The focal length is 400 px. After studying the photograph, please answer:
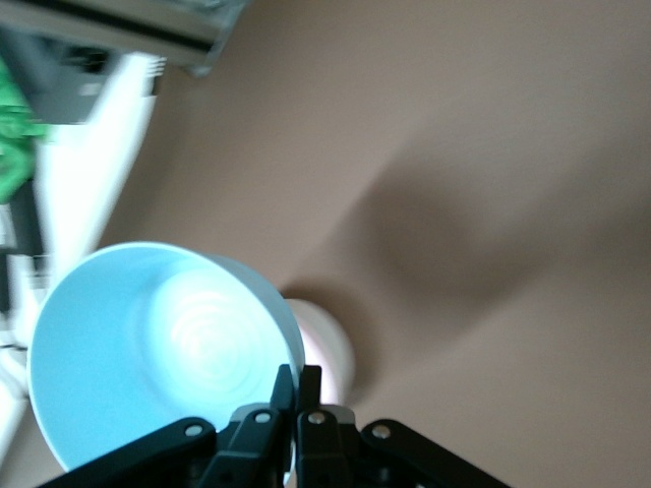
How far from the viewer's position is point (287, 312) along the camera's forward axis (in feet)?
0.542

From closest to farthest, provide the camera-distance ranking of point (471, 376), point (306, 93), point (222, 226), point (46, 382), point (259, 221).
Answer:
1. point (46, 382)
2. point (471, 376)
3. point (306, 93)
4. point (259, 221)
5. point (222, 226)

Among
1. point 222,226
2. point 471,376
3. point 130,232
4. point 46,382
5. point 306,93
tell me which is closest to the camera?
point 46,382

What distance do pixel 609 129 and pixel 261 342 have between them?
217mm

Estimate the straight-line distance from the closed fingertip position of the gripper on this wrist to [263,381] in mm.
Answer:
39

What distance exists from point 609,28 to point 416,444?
23.0 cm

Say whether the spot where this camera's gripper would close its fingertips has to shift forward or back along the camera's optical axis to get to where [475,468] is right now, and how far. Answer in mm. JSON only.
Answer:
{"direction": "back", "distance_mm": 68}

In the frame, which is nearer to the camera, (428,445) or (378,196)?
(428,445)

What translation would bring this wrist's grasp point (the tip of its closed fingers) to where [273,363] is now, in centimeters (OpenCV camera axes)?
(-1.6, -0.2, 2.9)

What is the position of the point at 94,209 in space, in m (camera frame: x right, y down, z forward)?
(-0.301, -0.046, 0.503)

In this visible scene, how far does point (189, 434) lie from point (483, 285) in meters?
0.215

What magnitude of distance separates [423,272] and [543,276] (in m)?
0.078

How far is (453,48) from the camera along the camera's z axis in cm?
24.5

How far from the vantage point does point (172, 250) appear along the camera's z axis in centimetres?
16.8

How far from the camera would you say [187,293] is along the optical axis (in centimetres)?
19.8

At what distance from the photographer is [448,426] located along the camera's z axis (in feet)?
0.993

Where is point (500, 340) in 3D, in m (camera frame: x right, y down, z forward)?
(0.118, 0.064, 0.267)

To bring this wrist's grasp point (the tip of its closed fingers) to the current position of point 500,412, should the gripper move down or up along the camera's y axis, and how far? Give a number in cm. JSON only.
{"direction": "down", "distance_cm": 5.9}

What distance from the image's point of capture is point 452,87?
25.1 centimetres

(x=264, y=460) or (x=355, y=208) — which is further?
(x=355, y=208)

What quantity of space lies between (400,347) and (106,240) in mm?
402

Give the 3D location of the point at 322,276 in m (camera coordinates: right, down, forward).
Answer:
(-0.004, 0.026, 0.335)

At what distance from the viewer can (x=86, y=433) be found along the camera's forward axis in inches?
6.83

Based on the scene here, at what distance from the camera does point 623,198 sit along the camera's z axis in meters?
0.215

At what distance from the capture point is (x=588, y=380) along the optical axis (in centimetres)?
24.3

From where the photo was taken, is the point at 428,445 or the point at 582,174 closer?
the point at 428,445

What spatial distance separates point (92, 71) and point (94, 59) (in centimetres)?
1.4
